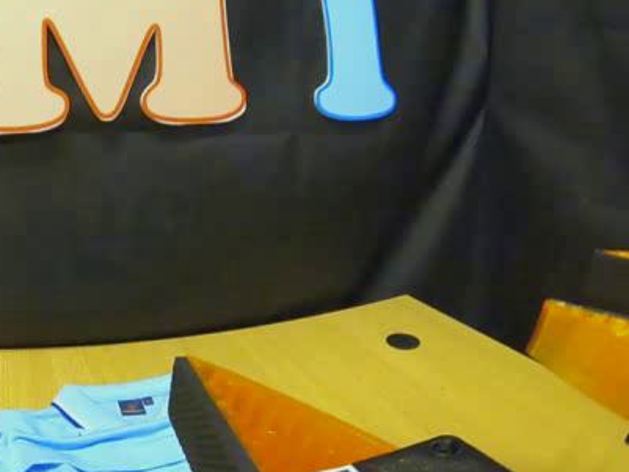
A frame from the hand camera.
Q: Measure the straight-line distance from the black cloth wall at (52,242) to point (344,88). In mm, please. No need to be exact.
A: 449 mm
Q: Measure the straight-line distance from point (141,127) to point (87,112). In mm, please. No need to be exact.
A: 66 mm
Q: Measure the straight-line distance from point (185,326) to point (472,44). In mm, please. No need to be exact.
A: 754 mm
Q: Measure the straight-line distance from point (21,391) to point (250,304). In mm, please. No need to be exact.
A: 338 mm
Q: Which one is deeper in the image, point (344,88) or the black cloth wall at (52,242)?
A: point (344,88)
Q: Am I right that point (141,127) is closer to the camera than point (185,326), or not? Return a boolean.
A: true
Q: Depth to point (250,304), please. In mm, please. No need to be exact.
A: 701 mm
